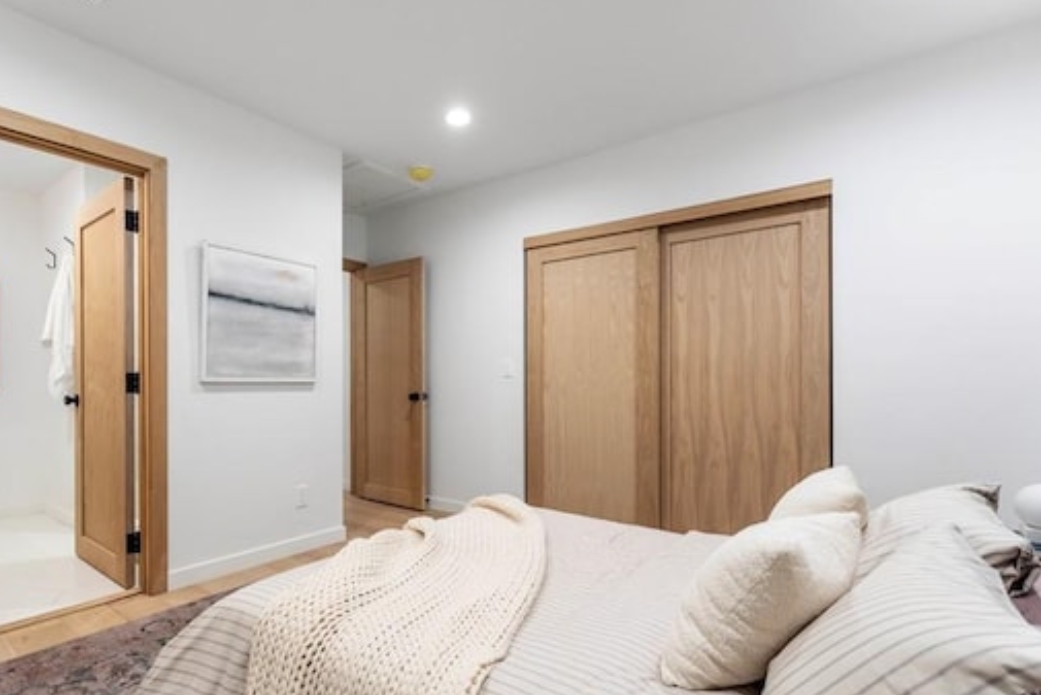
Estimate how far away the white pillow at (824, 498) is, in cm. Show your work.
Edge pixels: (771, 510), (868, 513)
Real size ≈ 24.7 cm
Apparent size = √((868 - 771)² + (513 - 510)²) = 97 px
Focal length ≈ 560 px
Distance from the camera = focal length × real size / apparent size = 560 × 24.7 / 97 = 142.6 cm
